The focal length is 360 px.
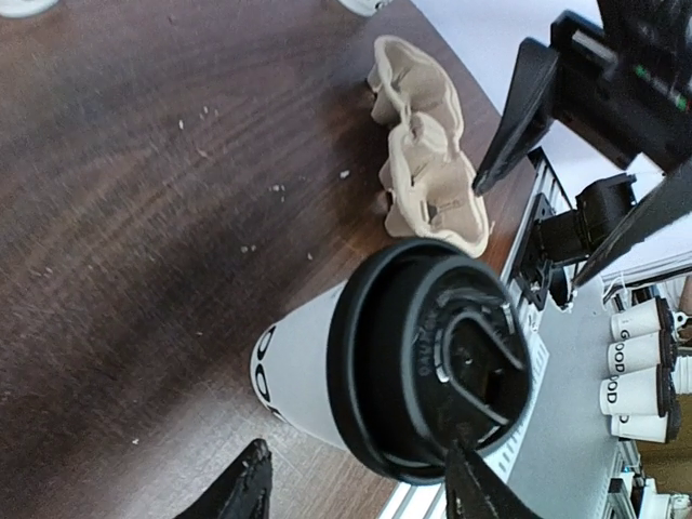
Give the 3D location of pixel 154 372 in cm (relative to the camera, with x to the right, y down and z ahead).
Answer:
(-10.1, 5.1, 15.8)

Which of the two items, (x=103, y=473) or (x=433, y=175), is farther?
(x=433, y=175)

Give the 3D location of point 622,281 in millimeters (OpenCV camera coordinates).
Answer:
(523, 22, 585)

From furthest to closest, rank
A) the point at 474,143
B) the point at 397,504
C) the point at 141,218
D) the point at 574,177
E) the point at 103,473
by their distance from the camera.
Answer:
the point at 574,177, the point at 474,143, the point at 397,504, the point at 141,218, the point at 103,473

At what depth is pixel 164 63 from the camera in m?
0.198

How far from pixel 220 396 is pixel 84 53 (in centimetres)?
23.3

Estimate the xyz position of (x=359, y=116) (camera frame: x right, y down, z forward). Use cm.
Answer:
(0.3, -13.4, 29.8)

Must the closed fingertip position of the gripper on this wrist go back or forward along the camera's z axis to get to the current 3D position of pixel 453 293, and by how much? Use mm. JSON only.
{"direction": "forward", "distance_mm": 22}

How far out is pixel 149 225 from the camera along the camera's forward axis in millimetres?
174

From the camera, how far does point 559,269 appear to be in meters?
0.467

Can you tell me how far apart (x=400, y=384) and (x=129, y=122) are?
206 millimetres

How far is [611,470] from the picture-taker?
1.606ft

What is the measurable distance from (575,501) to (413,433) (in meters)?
0.498

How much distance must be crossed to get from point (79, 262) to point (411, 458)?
0.174m

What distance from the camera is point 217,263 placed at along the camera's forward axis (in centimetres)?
19.4

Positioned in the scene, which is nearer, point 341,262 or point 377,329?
point 377,329

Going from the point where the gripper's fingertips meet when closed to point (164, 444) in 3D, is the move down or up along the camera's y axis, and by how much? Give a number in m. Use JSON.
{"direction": "down", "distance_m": 0.034}

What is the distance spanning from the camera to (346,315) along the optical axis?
0.102m

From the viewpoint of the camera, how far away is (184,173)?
193mm

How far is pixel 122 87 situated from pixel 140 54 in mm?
33

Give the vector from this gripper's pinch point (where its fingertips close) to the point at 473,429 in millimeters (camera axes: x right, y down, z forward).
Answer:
(36, -2, 12)

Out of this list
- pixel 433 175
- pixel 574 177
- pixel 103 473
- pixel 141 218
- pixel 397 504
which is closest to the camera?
pixel 103 473

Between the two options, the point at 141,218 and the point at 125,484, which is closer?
the point at 125,484

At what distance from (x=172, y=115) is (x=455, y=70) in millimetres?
411

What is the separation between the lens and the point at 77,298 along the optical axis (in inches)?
5.60

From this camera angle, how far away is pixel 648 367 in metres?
0.463

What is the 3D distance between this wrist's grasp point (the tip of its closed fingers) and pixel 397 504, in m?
0.171
